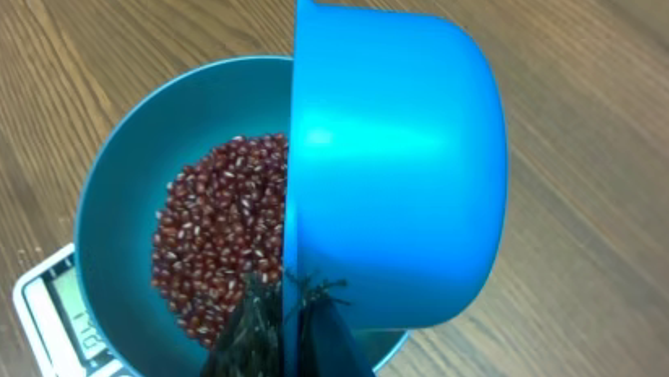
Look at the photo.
Find the depth of the small blue scoop at (x=398, y=158). -> 0.100 m
Can you estimate how long the small blue scoop at (x=398, y=158) is? -> 0.069 m
If I'm looking through this camera, how far away is the bowl at (x=223, y=101)? -> 0.298 m
